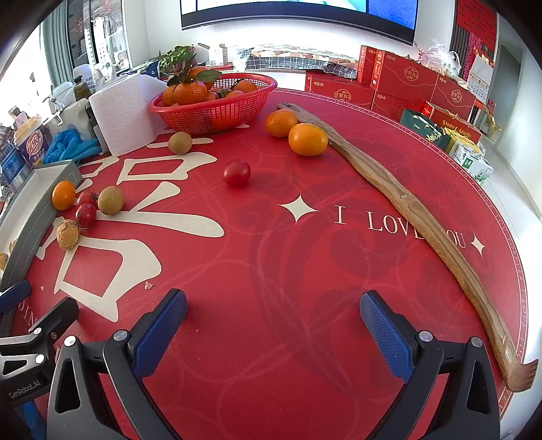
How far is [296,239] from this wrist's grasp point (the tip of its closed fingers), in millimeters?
36

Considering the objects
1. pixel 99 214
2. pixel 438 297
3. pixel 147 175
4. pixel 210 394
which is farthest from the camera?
pixel 147 175

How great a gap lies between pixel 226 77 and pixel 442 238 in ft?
1.18

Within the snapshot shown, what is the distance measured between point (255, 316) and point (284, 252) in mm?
45

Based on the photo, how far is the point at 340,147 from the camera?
198 mm

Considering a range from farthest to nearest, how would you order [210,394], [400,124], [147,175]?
[400,124], [147,175], [210,394]

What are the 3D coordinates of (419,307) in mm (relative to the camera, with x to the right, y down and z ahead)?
(96, 50, 106)

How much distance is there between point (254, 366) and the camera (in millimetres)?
91

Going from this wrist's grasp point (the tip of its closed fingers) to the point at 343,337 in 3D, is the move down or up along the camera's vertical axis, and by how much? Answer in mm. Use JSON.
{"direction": "down", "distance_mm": 22}

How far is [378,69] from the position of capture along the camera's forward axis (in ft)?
2.78

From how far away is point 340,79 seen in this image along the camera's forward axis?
3.376 feet

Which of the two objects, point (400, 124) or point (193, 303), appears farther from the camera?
point (400, 124)

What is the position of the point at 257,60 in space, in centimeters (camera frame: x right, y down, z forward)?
(-10.3, -115.6, 106.2)

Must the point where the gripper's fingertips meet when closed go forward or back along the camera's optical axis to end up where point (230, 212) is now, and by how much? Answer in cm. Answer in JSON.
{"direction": "forward", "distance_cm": 2.3}

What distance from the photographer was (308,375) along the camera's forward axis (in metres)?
0.09

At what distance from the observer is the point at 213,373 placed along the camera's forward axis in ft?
0.29

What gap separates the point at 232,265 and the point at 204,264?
18 mm

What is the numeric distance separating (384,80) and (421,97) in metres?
0.28

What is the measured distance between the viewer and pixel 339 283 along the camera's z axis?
4.70 inches

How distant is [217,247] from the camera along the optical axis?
134 mm

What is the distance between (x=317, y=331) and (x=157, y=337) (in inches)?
3.17

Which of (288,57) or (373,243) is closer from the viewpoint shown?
(373,243)

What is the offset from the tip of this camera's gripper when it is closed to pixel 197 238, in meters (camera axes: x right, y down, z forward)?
(-0.053, -0.031, 0.009)

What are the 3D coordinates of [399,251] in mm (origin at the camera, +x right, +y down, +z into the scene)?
(92, 15, 132)

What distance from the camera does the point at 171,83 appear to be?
207mm

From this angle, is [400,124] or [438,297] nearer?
[438,297]

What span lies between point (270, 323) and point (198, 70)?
0.29 m
